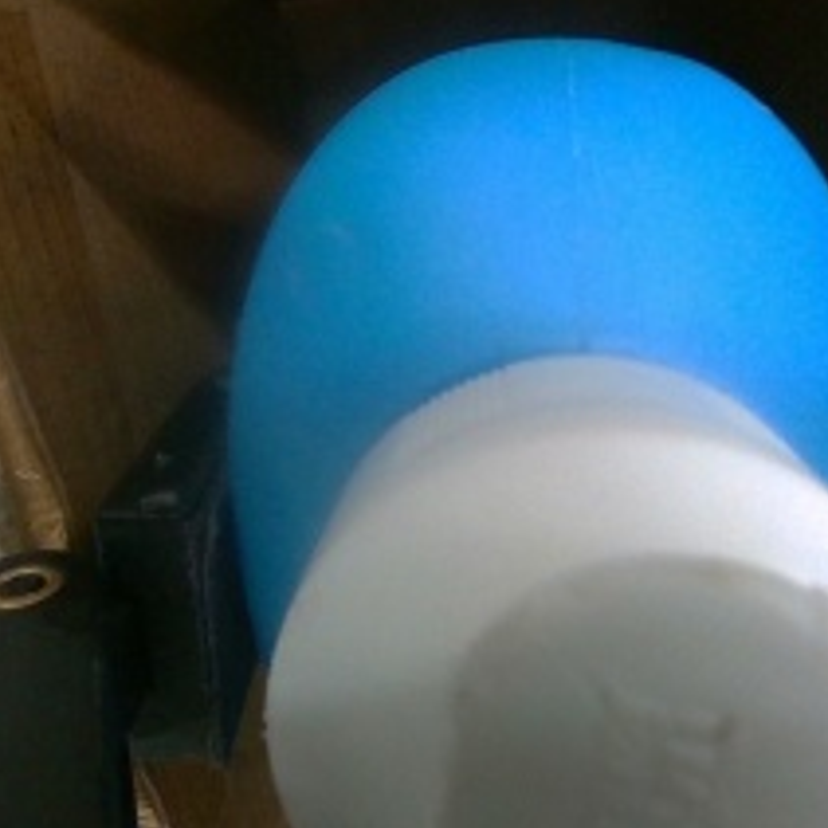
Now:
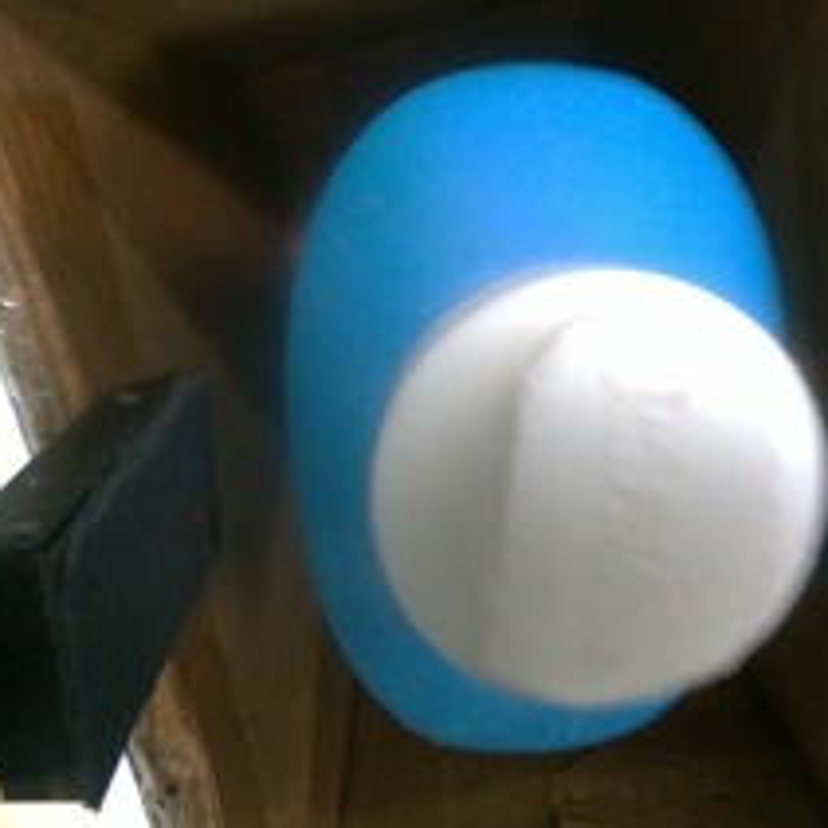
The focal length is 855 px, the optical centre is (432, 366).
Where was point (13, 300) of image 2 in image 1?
out of view
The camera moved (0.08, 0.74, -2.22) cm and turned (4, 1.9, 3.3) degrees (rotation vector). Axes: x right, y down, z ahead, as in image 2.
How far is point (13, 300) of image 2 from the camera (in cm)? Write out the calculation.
In image 1: out of view, so can't triangulate
Depth by eye ≈ 8.6 cm
